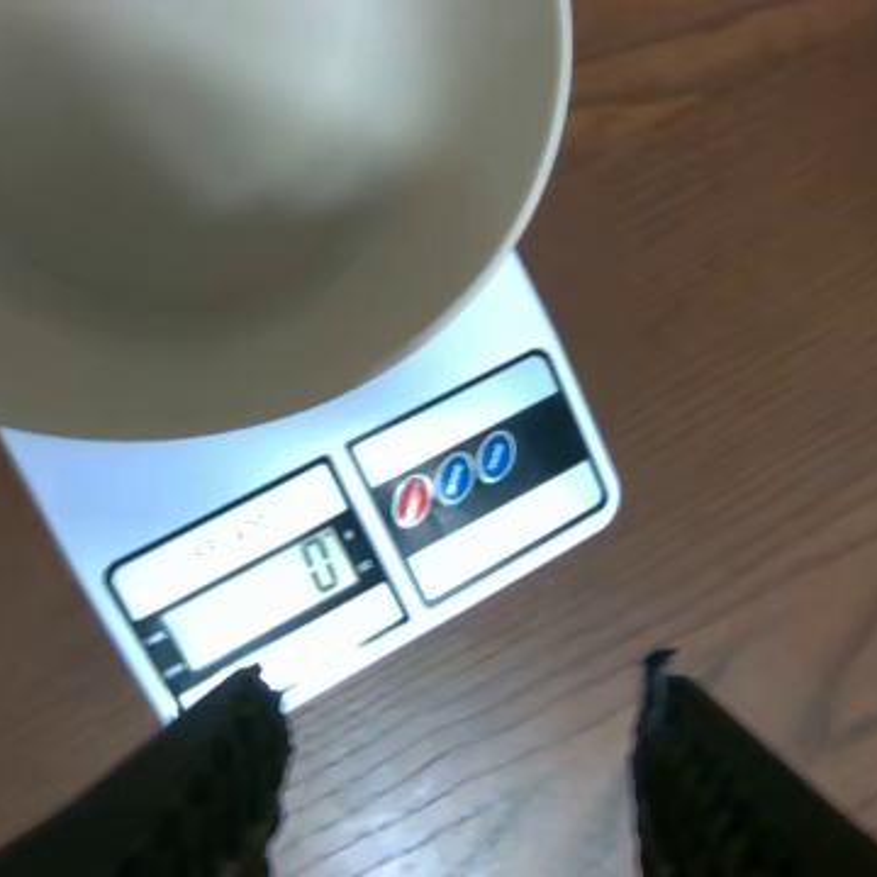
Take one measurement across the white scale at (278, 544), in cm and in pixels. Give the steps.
Real size: about 15.3 cm
Edge pixels: (87, 591), (591, 416)
Apparent size = sqrt((591 - 87)^2 + (591 - 416)^2) = 534 px
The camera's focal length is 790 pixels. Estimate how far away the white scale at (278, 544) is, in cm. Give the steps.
Depth = focal length * real size / apparent size = 790 * 15.3 / 534 = 22.6 cm
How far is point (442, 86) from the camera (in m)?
0.200
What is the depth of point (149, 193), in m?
0.204
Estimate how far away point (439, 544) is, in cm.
23.7
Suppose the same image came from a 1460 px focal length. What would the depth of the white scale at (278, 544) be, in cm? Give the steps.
Depth = focal length * real size / apparent size = 1460 * 15.3 / 534 = 41.8 cm
